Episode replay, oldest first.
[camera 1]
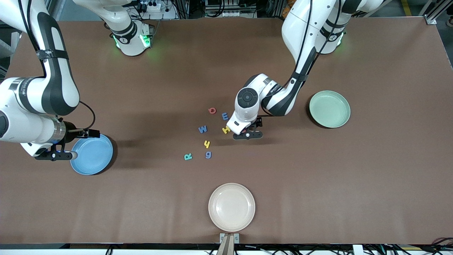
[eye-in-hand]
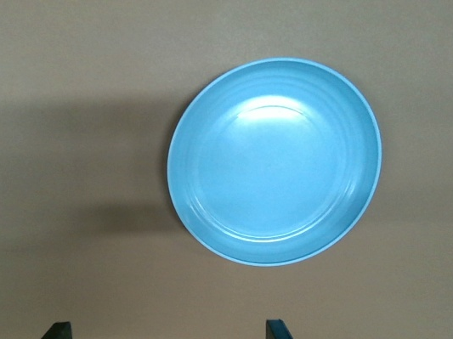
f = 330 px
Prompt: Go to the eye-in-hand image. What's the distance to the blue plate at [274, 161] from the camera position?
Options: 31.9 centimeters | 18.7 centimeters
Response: 31.9 centimeters

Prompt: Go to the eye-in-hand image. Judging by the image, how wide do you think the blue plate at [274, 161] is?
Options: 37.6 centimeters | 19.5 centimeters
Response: 19.5 centimeters

